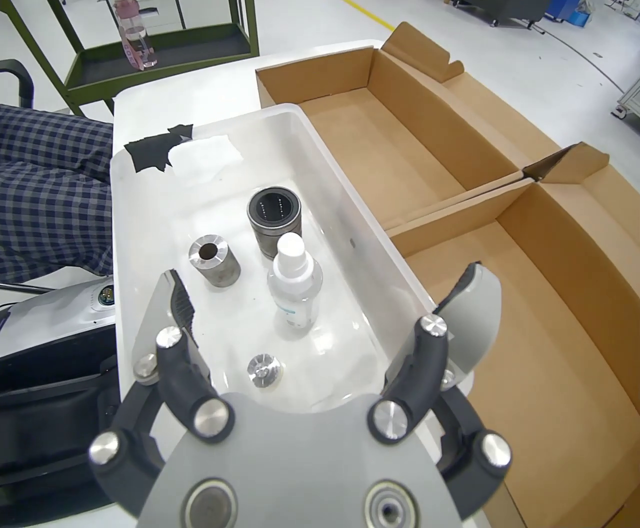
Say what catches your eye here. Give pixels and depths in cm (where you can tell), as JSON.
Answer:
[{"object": "bore", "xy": [209, 251], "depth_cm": 22.9}, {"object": "small spray bottle", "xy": [294, 286], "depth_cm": 14.8}, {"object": "black-and-steel linear bearing", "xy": [276, 215]}, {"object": "small knurled metal disc", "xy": [265, 370], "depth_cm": 18.7}, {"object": "clear plastic bin", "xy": [350, 209]}]

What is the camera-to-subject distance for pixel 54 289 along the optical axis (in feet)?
1.814

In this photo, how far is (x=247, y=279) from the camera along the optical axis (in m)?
0.263

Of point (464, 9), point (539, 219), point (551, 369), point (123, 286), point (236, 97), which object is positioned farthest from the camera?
point (464, 9)

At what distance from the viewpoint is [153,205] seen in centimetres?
26.8

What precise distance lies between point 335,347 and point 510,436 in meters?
0.175

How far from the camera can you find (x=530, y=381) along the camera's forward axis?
0.213 m

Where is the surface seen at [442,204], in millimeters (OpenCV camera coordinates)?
(127, -49, 232)

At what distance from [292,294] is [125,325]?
0.116 m

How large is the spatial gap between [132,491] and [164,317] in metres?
0.052

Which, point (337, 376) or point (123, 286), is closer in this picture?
point (123, 286)

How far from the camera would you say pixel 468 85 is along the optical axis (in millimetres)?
461

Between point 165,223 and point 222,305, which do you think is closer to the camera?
point 222,305

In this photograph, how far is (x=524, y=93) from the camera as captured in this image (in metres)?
1.470

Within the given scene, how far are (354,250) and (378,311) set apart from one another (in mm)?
62

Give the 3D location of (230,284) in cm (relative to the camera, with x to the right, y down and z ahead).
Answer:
(-9.1, 3.4, 25.7)

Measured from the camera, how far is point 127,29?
0.731 metres

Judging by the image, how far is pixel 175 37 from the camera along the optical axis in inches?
34.63
